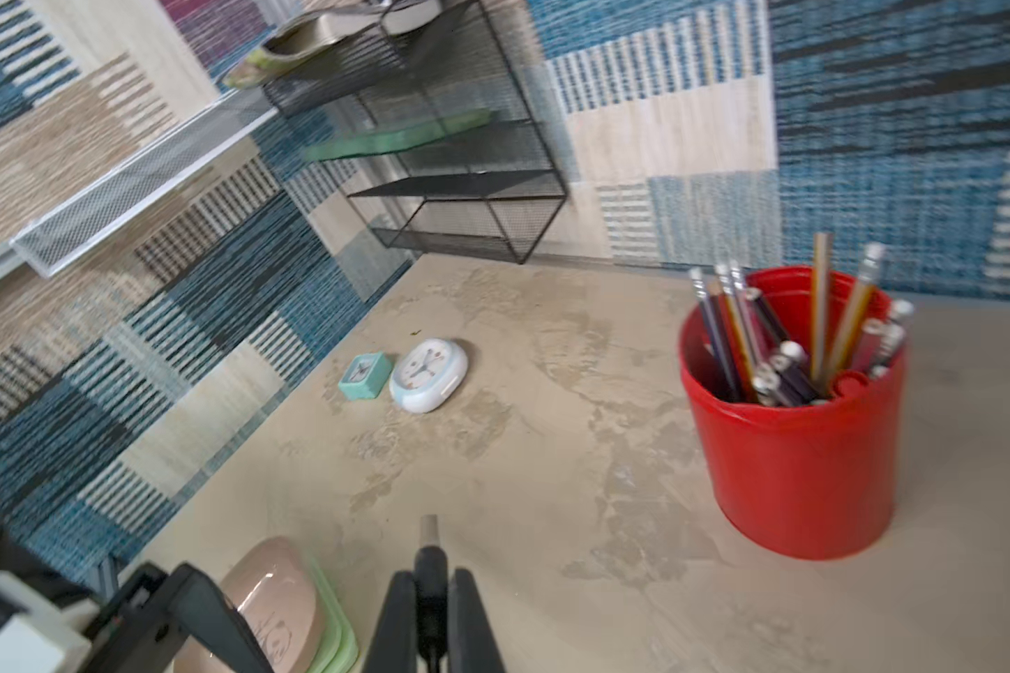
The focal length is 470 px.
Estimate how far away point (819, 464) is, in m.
0.258
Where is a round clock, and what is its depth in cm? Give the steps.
Pixel: (428, 371)
Opposite edges: (398, 404), (457, 345)
Span in the image = √((457 - 398)² + (404 - 345)²) = 83 px
True span ≈ 10.5 cm
Depth = focal length · true span / span in the image = 470 · 10.5 / 83 = 59.5 cm
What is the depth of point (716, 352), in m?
0.306
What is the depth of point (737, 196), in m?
0.488
